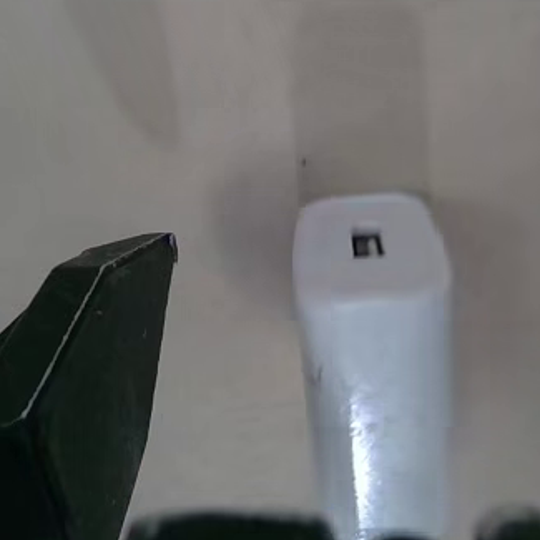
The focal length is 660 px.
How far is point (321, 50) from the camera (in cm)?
11.5
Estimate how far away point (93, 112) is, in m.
0.119
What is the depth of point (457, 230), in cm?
12.6
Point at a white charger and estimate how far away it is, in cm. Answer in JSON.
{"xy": [373, 274], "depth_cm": 10.3}
